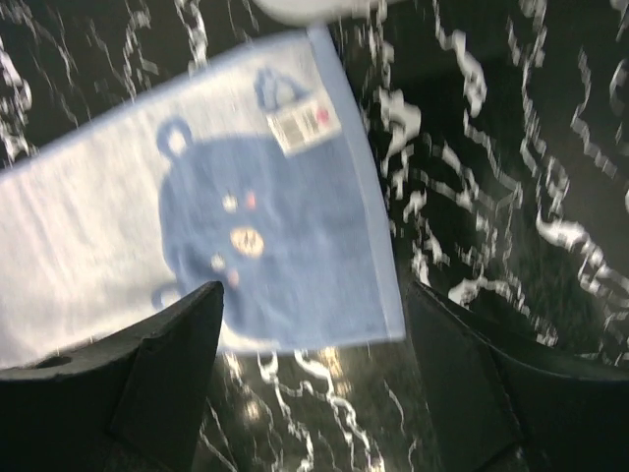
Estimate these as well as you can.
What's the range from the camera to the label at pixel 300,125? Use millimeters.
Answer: 294 mm.
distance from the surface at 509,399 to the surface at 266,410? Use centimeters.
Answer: 33.0 cm.
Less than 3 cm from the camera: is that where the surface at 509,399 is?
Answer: Nope.
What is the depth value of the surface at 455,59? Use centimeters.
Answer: 26.0 cm.
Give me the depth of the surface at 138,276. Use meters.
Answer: 0.364 m.
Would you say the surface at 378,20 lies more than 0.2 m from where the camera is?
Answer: Yep.
